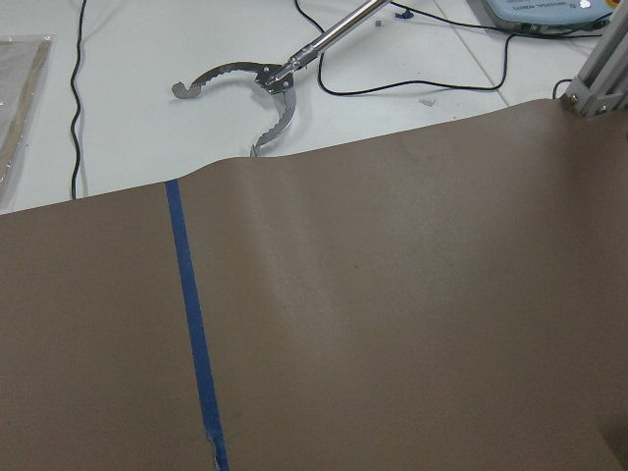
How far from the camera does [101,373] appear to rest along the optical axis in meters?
0.295

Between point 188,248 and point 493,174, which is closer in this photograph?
point 188,248

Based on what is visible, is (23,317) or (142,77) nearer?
(23,317)

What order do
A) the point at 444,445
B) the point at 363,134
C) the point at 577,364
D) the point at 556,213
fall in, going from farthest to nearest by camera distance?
the point at 363,134 → the point at 556,213 → the point at 577,364 → the point at 444,445

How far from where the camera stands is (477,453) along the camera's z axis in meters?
0.275

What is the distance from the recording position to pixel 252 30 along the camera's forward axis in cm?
64.1

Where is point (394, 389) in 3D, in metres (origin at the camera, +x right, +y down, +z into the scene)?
(0.052, 0.097, 0.294)

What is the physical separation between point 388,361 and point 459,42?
51.2 cm

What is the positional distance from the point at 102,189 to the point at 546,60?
592 millimetres

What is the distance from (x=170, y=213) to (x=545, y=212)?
0.298 m

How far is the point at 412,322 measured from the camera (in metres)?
0.317

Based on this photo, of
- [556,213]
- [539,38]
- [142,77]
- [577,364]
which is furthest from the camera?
[539,38]

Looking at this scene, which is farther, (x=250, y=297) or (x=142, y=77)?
(x=142, y=77)

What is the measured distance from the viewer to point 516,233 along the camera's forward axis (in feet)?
1.168

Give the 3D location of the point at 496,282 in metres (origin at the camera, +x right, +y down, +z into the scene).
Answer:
(0.133, 0.032, 0.334)

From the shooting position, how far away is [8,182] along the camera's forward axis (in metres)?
0.495

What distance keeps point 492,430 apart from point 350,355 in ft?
0.320

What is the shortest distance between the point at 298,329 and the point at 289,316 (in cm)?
1.1

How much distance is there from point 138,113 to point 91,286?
299 millimetres

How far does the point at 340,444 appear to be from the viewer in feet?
0.909

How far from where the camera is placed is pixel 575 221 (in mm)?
363

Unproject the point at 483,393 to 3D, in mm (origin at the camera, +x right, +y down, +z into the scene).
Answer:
(108, 100, 293)

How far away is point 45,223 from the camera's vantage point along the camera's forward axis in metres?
0.351
